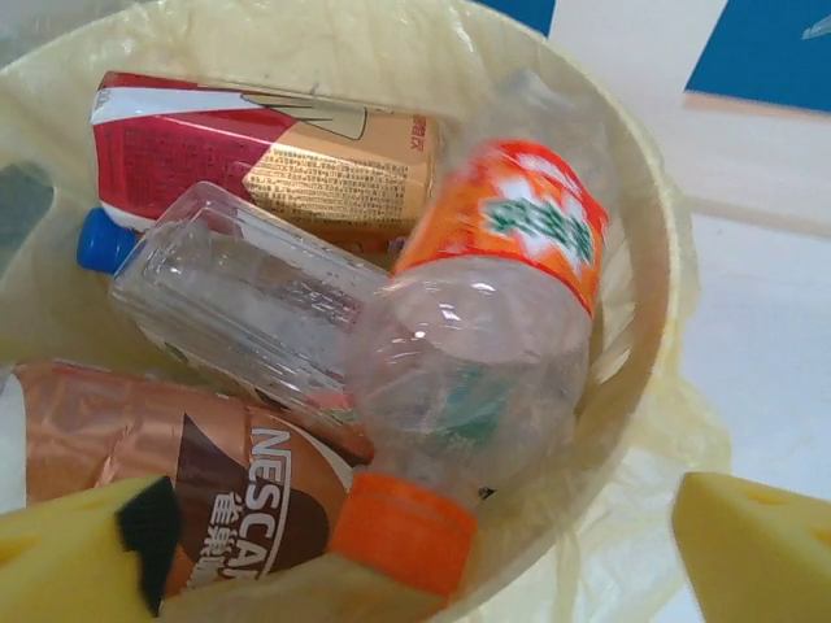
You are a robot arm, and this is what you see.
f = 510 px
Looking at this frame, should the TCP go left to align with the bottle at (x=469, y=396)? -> no
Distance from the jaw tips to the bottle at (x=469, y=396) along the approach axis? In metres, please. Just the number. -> 0.042
